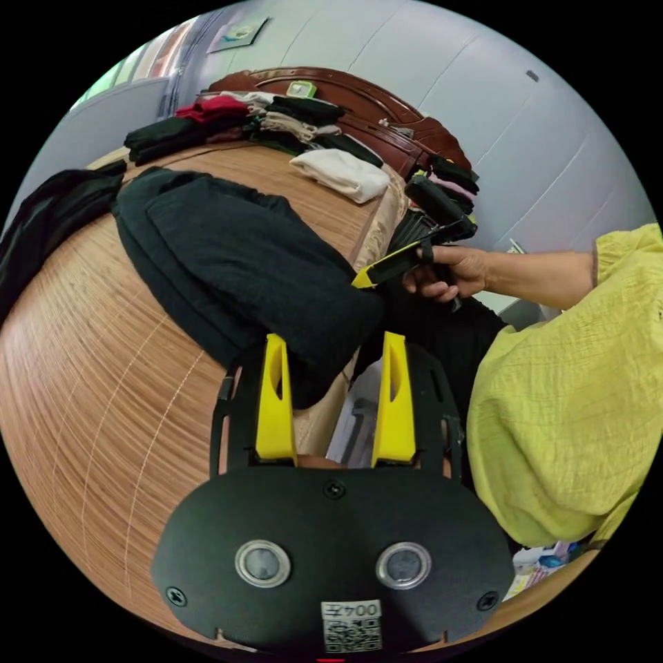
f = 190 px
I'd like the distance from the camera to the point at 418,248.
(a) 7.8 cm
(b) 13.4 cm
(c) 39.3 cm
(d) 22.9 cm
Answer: d
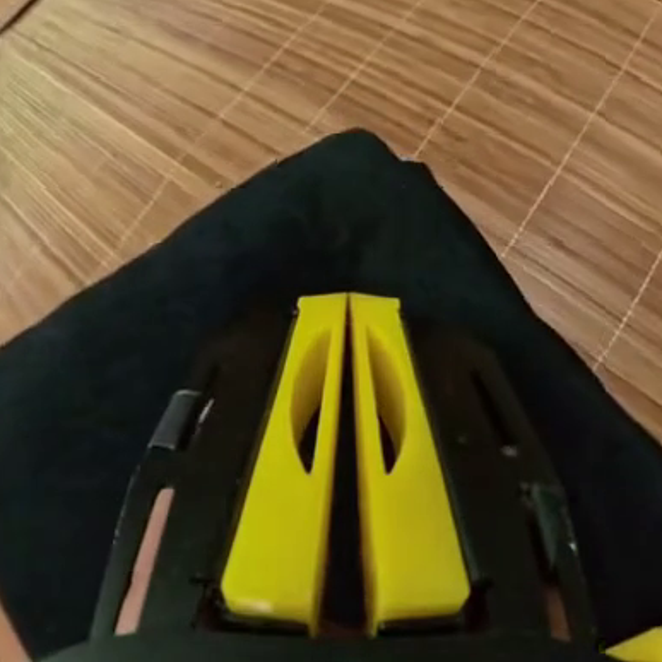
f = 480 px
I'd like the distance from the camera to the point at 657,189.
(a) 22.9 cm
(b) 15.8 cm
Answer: a
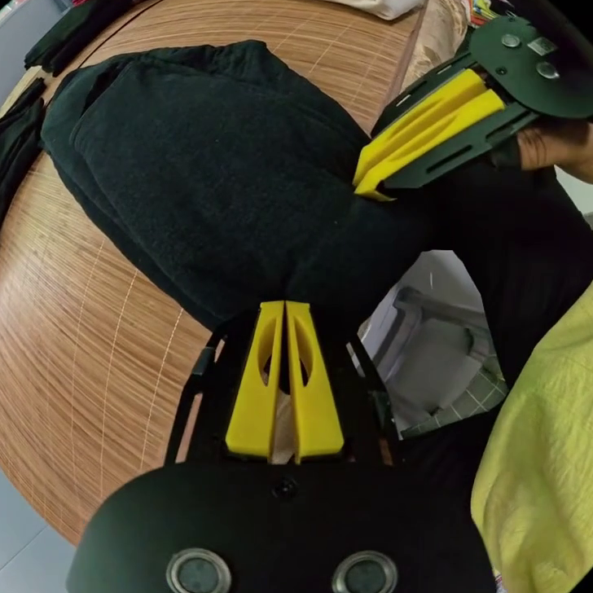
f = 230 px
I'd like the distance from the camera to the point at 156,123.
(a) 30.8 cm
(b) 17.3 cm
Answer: b
